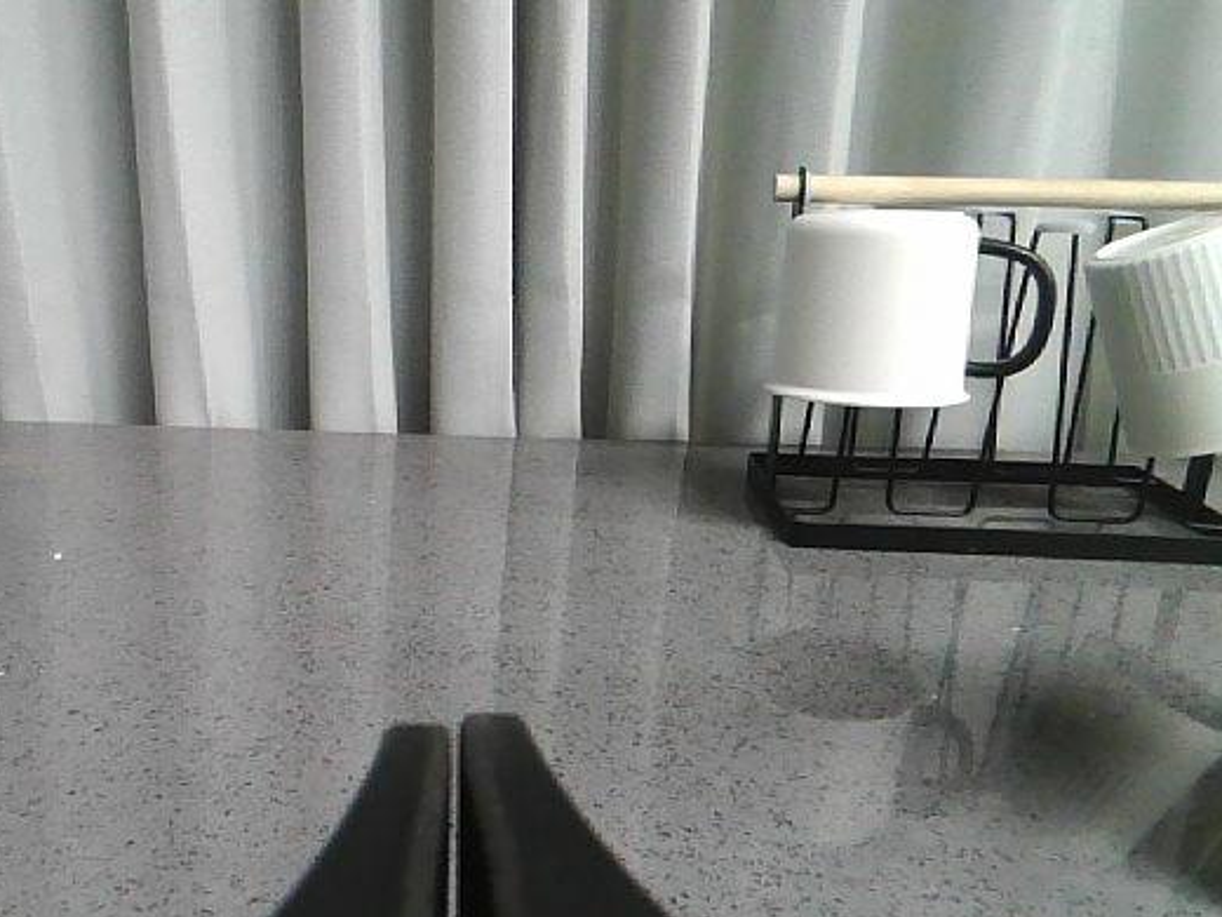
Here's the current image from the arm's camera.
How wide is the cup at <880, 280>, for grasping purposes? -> 8.7cm.
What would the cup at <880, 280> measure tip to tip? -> 12.5cm.
